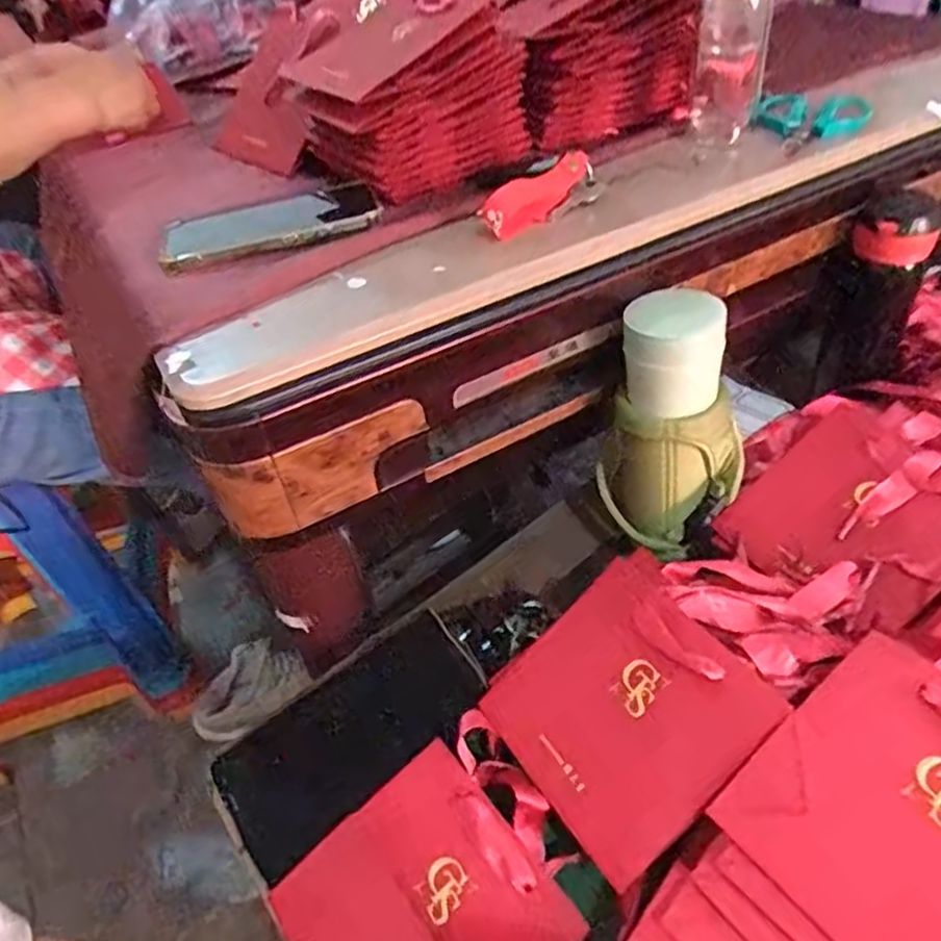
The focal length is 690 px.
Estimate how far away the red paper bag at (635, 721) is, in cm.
42.1
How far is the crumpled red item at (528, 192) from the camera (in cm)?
49.1
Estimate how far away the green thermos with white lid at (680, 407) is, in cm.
52.6
